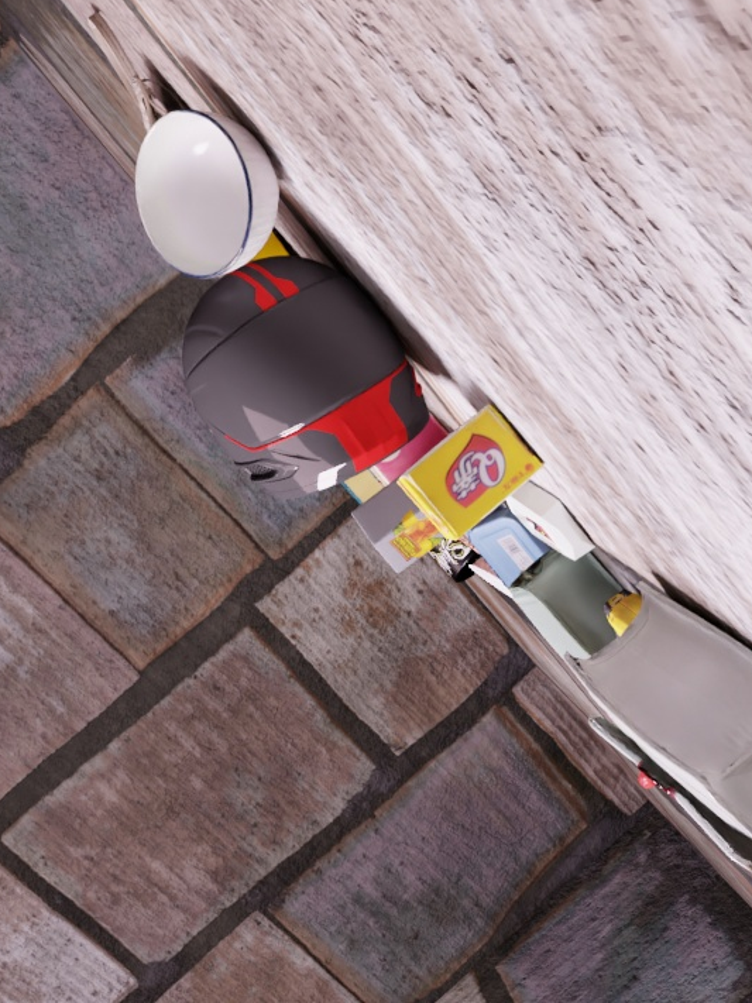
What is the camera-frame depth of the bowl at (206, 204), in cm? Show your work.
Edges: (204, 112), (204, 278)
Real span across the view ≈ 12.1 cm
Apparent span = 278 − 112 = 166 px
Focal length ≈ 1290 px
Depth = focal length × real span ÷ apparent span = 1290 × 12.1 ÷ 166 = 94.0 cm
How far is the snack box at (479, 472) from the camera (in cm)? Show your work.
Edges: (421, 512), (516, 429)
Real span across the view ≈ 9.2 cm
Apparent span = √((516 − 421)² + (512 − 429)²) = 126 px
Depth = focal length × real span ÷ apparent span = 1290 × 9.2 ÷ 126 = 94.2 cm
